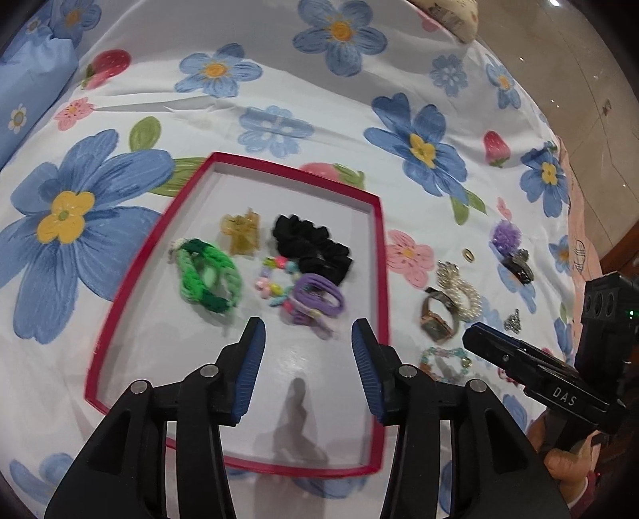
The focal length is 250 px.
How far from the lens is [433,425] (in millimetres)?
51

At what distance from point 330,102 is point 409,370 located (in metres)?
0.446

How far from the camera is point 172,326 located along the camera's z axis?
16.9 centimetres

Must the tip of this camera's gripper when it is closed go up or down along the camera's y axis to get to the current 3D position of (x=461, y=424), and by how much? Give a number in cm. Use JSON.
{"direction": "down", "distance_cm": 1.8}

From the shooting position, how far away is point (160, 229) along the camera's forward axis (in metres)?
0.192

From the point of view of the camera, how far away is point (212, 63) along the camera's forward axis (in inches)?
11.49

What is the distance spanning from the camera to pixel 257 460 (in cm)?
13.1

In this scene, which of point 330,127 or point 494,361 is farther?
point 330,127

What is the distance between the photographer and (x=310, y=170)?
31.8 cm

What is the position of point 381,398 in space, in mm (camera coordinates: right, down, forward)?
(24, 45, 70)

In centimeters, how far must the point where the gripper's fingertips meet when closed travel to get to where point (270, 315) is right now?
7.7

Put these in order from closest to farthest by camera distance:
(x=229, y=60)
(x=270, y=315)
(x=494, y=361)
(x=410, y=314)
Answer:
(x=494, y=361) → (x=270, y=315) → (x=410, y=314) → (x=229, y=60)

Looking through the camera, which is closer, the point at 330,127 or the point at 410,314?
the point at 410,314

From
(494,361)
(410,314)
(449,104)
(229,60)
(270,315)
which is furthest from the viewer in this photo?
(449,104)

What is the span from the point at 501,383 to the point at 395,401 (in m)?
0.285

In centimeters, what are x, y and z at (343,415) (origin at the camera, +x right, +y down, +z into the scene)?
(2.8, 12.1, 16.6)

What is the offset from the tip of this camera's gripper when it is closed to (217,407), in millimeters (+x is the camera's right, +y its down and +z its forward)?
(-29, 11, -66)

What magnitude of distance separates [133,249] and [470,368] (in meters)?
0.374

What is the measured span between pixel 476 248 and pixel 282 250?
33.5cm

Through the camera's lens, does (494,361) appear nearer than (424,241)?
Yes

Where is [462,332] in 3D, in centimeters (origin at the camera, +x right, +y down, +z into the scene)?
(18.6, 8.4, 24.7)

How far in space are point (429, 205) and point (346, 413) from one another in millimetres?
320

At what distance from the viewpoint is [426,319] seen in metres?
0.235

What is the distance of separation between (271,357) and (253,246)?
101 mm

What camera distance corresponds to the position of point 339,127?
0.366 metres

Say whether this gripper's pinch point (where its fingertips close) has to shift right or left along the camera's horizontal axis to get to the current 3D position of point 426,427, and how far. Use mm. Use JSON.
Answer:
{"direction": "right", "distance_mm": 33}

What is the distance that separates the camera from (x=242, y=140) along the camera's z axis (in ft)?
1.037
